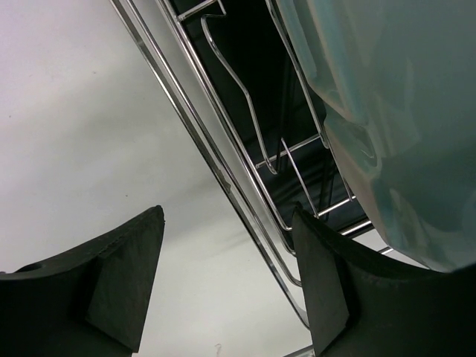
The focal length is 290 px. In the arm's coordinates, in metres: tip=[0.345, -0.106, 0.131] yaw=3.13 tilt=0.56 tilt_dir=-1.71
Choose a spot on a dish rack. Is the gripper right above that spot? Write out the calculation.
Dish rack: pixel (236, 47)
Going straight down, the gripper lands at: (221, 157)
Error right in the image ≈ 0.011 m
Error up in the image ≈ 0.087 m
Image right, in the arm's axes = (cos(yaw), sin(yaw)) = (cos(3.13), sin(3.13)) = (-1.000, 0.012)
Image up, in the arm's axes = (-sin(yaw), cos(yaw)) = (-0.012, -1.000)
Move = error right * image right + error up * image up = 0.011 * (-1.000, 0.012) + 0.087 * (-0.012, -1.000) = (-0.012, -0.087) m
New position = tip + move = (0.345, -0.106) + (-0.012, -0.087) = (0.333, -0.193) m
Length of the move = sqrt((-0.012)^2 + (-0.087)^2) = 0.088 m
Lined up (within 0.02 m)? 0.088 >= 0.02, so no
